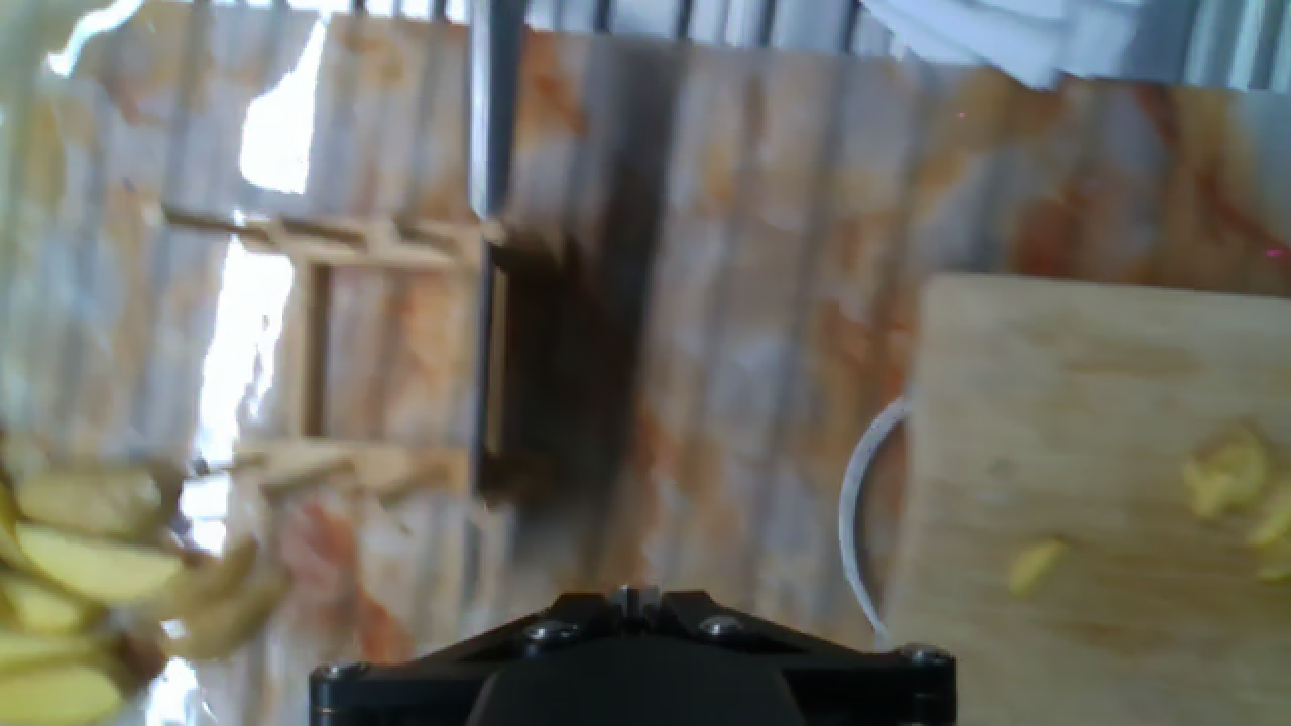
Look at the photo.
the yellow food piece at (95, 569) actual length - 7.0 cm
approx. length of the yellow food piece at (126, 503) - 7.7 cm
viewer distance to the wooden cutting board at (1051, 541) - 42.7 cm
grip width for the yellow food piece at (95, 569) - 3.0 cm
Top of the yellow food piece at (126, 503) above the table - 1.9 cm
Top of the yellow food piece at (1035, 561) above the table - 1.7 cm
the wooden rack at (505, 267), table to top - 7.4 cm
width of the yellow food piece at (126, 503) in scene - 3.2 cm
